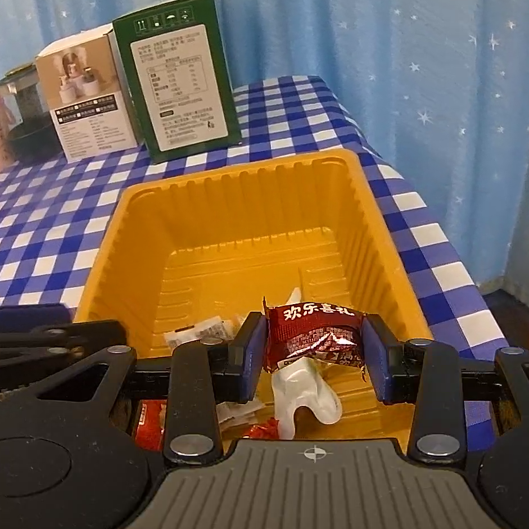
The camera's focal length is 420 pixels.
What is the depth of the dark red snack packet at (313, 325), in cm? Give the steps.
Actual size: about 2.0 cm
Opposite edges: (312, 302), (315, 358)
Size in pixels = sqrt((315 - 312)^2 + (358 - 302)^2) = 56 px
Depth = focal length * actual size / size in pixels = 420 * 2.0 / 56 = 15.0 cm
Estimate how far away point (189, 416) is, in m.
0.064
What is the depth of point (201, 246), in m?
0.379
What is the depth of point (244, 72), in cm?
75.6
